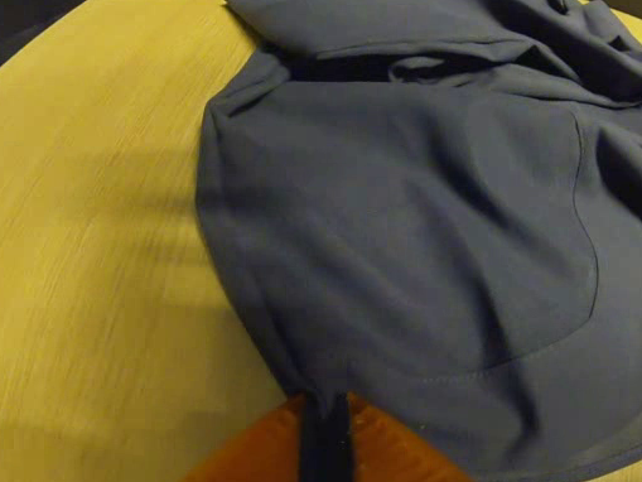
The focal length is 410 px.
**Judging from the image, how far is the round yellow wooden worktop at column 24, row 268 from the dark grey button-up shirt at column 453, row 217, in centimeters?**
22.3

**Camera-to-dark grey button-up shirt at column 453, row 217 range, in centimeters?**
18.0

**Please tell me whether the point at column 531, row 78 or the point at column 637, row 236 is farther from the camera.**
point at column 531, row 78

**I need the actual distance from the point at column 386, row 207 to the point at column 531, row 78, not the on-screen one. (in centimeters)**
15.9

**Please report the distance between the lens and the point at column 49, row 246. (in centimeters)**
18.2

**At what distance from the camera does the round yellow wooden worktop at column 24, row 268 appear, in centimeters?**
17.4

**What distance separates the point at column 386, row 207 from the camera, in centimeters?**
18.8

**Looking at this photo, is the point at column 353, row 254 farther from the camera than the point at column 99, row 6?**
No.

